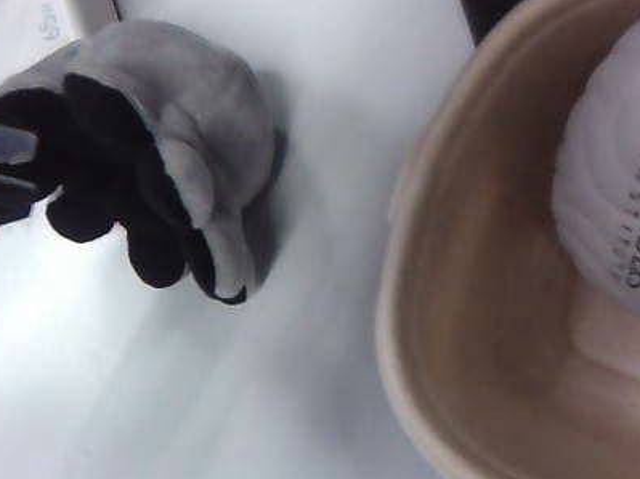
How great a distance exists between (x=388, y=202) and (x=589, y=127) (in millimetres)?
77

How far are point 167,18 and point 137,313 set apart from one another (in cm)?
10.1

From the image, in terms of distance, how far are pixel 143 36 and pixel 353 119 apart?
0.221ft

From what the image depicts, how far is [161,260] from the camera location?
0.709 ft

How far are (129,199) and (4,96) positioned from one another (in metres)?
0.04

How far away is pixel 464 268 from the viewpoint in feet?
0.57

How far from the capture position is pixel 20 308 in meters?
0.25

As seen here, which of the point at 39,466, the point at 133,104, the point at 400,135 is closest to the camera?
the point at 133,104

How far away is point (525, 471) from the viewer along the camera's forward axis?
0.15 m

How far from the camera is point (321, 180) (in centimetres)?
22.0

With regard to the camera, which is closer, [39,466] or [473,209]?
[473,209]

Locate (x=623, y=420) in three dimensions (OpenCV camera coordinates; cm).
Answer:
(7.2, 4.3, 17.8)

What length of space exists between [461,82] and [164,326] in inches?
4.81

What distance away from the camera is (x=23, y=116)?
0.18 m

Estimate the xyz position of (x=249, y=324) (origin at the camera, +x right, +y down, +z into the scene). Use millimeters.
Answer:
(-21, 26, 220)

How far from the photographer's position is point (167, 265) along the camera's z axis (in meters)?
0.22

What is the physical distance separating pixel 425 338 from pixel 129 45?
0.10 meters

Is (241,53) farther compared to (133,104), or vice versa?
(241,53)

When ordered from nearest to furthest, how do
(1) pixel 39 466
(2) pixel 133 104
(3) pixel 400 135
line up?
1. (2) pixel 133 104
2. (3) pixel 400 135
3. (1) pixel 39 466

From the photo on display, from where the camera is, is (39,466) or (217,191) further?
(39,466)

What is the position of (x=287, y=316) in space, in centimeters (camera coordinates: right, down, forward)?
(-1.0, 2.3, 21.6)

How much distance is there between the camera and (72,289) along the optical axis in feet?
0.80

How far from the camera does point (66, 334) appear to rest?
24.2cm
